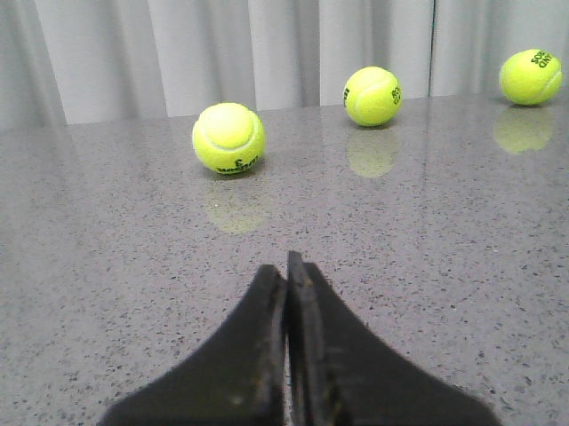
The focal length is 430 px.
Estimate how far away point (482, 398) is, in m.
0.173
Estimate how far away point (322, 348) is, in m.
0.076
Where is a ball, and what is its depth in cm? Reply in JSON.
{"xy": [228, 133], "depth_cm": 38.8}
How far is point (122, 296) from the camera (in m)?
0.256
